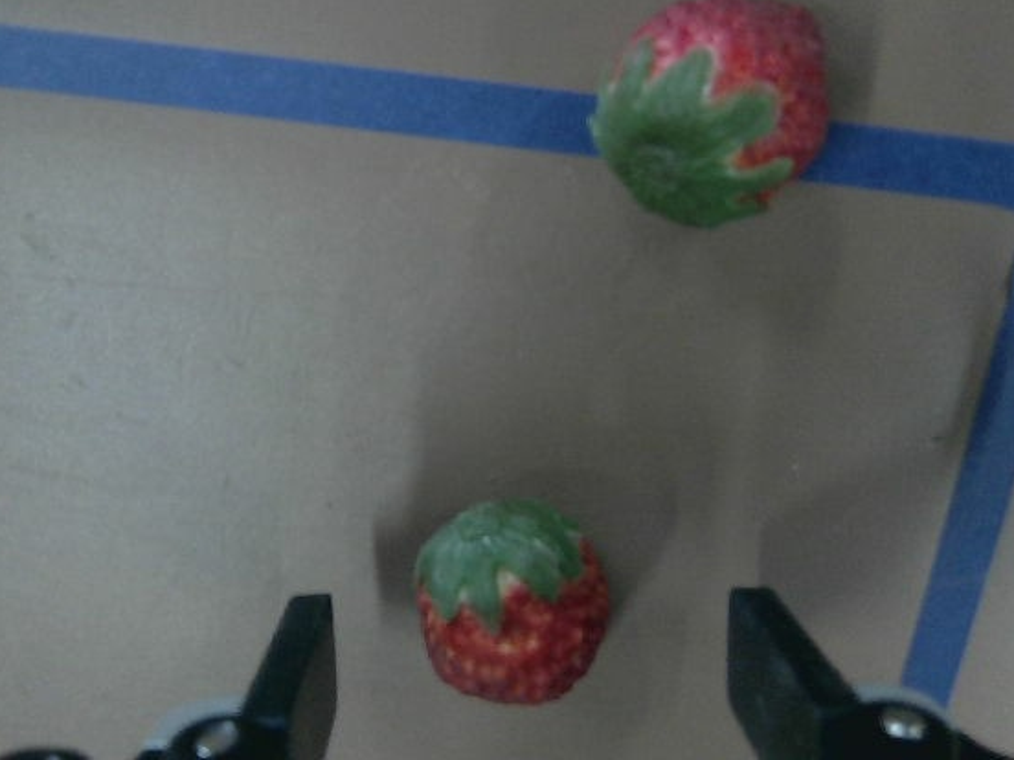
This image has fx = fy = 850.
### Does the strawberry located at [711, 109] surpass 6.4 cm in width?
No.

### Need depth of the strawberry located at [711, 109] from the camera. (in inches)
About 4.3 in.

